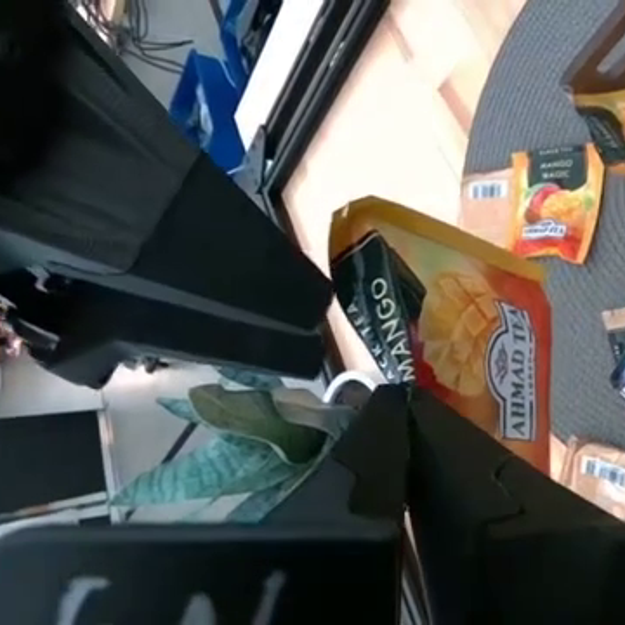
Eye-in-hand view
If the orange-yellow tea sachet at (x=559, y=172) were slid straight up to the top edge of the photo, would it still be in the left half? No.
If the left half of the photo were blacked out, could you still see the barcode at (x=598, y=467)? Yes.
